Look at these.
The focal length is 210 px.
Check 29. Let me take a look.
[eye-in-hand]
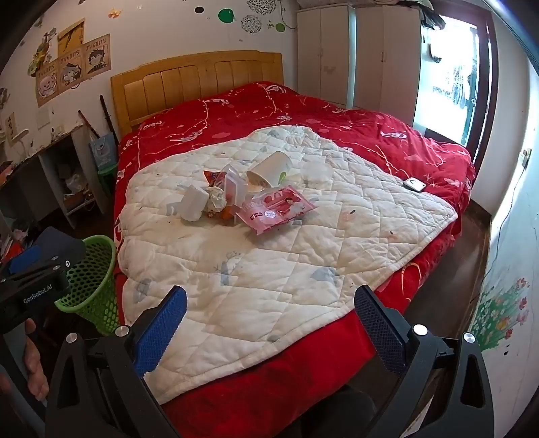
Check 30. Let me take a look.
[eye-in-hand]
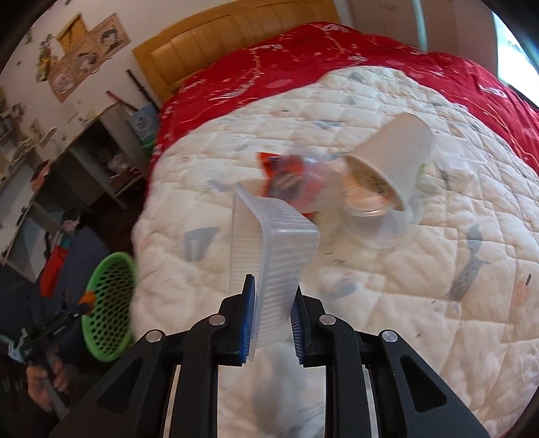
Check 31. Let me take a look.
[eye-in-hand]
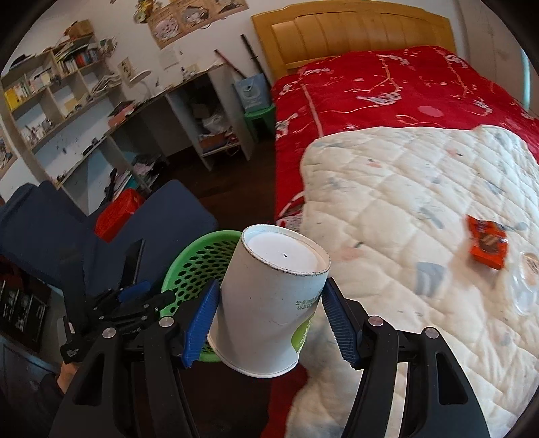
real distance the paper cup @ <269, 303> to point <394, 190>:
10.5 inches
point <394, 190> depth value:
10.4 inches
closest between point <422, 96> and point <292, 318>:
Point <292, 318>
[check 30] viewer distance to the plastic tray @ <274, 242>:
3.1 inches
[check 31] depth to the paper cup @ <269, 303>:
3.8 inches
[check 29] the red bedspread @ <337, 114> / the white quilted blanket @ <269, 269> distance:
54.1 inches
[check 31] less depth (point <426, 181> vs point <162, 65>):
Point <426, 181>
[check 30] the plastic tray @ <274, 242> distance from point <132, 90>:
76.3 inches
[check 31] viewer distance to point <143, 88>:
53.0 inches
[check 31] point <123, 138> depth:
63.4 inches
